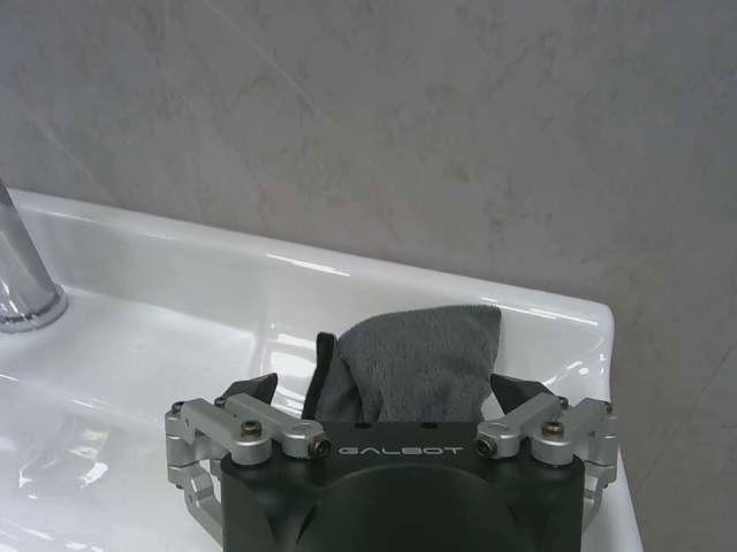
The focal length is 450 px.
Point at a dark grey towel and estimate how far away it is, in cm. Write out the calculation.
Pixel: (417, 360)
Edges: (320, 365), (494, 365)
Size in pixels = 494 − 320 = 174 px
Real size ≈ 9.8 cm
Distance = focal length × real size / size in pixels = 450 × 9.8 / 174 = 25.3 cm
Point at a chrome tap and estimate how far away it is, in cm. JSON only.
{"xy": [23, 289], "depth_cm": 31.1}
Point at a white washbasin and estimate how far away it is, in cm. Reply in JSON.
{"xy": [174, 270], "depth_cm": 32.2}
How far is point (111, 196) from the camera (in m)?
0.338
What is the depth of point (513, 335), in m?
0.267
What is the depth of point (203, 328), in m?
0.330
